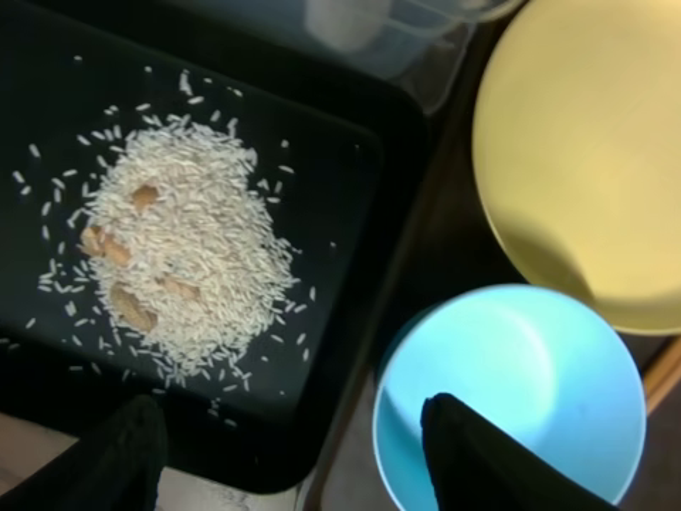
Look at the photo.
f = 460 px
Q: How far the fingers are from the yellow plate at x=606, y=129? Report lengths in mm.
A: 239 millimetres
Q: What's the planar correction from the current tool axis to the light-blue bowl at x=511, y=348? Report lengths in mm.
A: 115 millimetres right, 75 millimetres down
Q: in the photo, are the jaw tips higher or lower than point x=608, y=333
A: lower
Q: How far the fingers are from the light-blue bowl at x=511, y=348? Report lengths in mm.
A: 184 millimetres
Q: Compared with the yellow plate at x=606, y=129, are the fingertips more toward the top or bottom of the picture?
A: bottom
